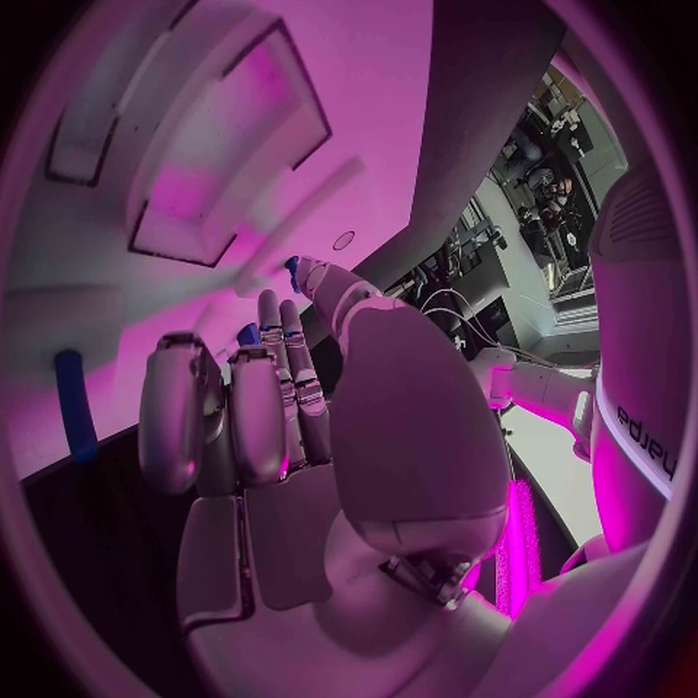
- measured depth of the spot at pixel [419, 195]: 16.9 cm
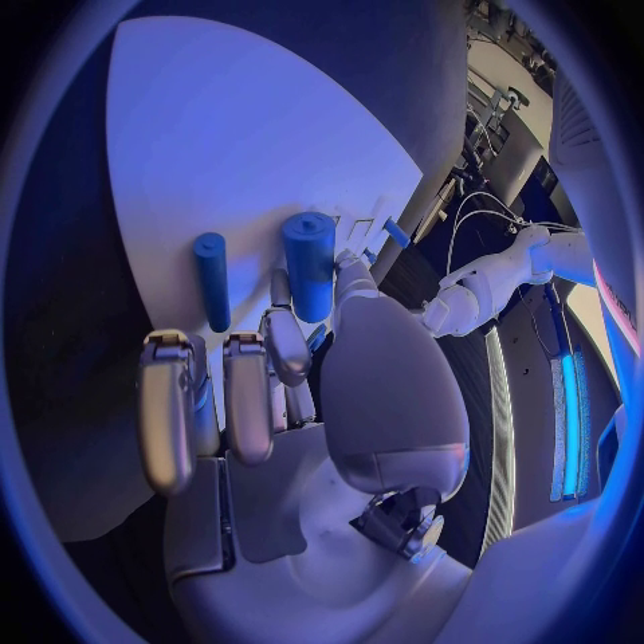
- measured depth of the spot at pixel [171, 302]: 6.6 cm
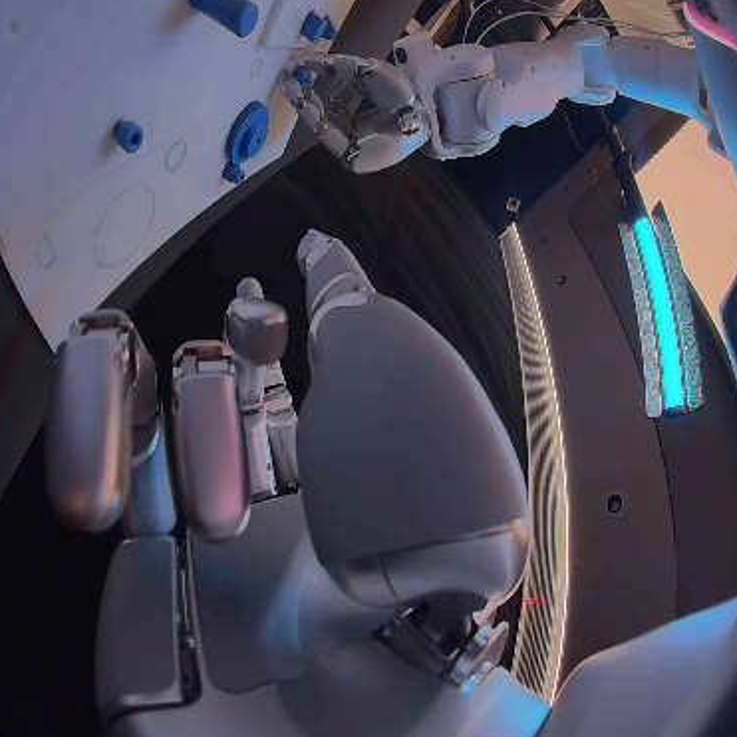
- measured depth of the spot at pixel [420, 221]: 138.8 cm
